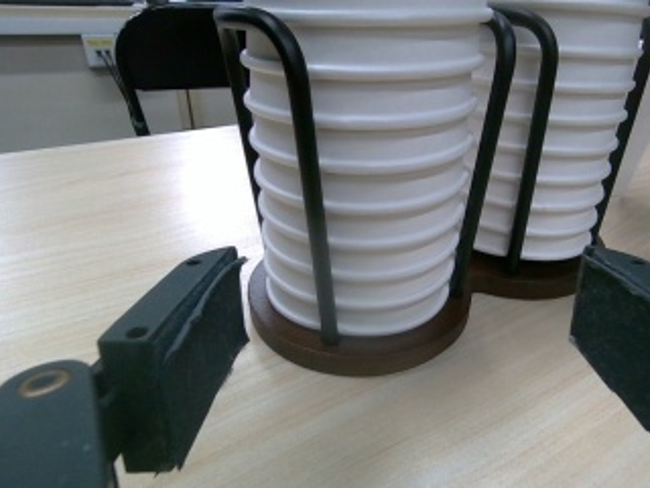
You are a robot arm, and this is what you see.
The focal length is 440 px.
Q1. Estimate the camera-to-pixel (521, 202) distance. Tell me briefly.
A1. 0.195 m.

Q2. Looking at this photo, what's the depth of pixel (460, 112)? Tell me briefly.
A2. I'd estimate 0.143 m.

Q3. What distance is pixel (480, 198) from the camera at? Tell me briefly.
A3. Its depth is about 0.177 m.

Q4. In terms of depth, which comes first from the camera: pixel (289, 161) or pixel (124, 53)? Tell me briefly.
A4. Pixel (289, 161) is nearer.

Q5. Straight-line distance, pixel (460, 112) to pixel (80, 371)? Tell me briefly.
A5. Looks like 0.128 m.

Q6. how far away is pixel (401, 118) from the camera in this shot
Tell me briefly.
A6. I'd say 0.133 m.

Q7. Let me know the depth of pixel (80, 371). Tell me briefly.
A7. Looks like 0.068 m.

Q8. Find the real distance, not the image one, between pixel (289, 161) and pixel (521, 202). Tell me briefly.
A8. Just about 0.112 m.

